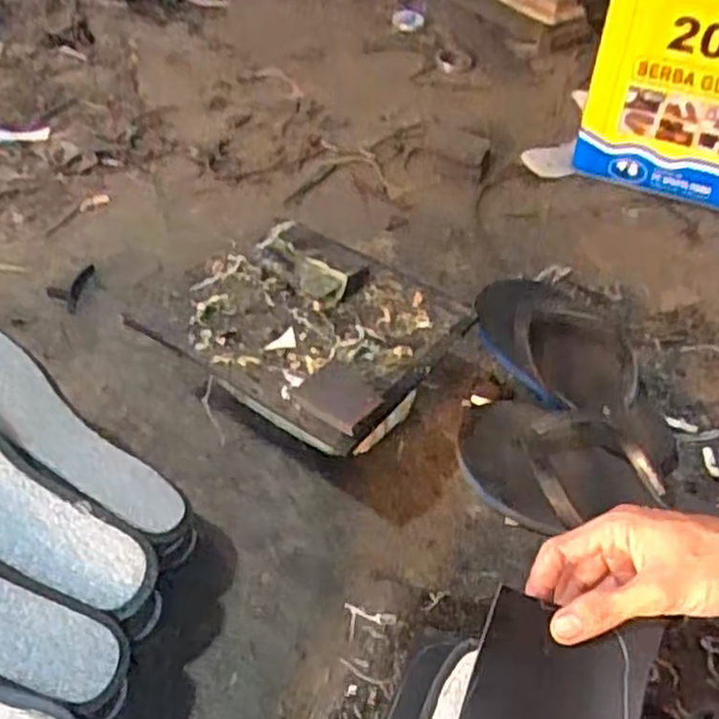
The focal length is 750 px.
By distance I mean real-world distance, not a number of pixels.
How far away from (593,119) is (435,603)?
2.278ft

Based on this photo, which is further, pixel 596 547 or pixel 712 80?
pixel 712 80

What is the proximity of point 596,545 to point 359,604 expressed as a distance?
0.175 metres

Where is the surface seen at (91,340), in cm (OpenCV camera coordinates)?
(-26.0, -0.9, 78.0)

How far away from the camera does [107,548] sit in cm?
49.1

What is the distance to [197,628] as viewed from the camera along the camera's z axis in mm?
544

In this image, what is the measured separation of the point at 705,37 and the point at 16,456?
2.701 ft

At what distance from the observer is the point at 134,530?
1.683 feet

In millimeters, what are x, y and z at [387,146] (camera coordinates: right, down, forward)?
(41, -256, 1029)

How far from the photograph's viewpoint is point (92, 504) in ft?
1.657

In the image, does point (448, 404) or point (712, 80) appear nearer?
point (448, 404)

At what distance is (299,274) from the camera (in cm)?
65.9

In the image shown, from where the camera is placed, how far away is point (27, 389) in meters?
0.553

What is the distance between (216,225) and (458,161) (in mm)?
298

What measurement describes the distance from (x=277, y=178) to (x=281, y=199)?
0.070 metres

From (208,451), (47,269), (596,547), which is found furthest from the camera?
(47,269)

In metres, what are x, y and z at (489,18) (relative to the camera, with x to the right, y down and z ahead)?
(0.200, -0.488, 1.237)

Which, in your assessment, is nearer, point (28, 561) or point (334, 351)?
point (28, 561)

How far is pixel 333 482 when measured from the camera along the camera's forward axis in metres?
0.643

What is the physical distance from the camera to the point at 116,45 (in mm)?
1135

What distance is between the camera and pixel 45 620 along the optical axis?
1.475ft

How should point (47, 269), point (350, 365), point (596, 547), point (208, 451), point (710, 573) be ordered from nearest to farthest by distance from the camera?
point (710, 573), point (596, 547), point (350, 365), point (208, 451), point (47, 269)

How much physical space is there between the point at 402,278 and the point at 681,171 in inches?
19.21
